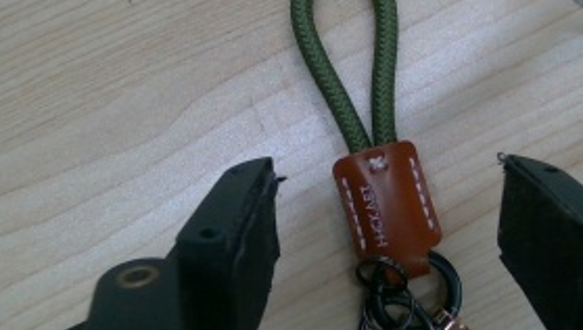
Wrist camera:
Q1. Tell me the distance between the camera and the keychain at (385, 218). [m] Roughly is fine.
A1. about 0.13 m

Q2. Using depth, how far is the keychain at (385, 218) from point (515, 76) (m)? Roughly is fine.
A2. about 0.06 m

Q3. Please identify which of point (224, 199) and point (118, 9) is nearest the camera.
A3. point (224, 199)

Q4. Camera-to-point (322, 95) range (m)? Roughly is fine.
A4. about 0.14 m

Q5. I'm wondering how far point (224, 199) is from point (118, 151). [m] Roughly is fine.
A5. about 0.08 m

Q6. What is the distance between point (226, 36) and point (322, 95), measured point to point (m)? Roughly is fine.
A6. about 0.04 m

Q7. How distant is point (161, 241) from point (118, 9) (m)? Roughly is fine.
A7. about 0.08 m

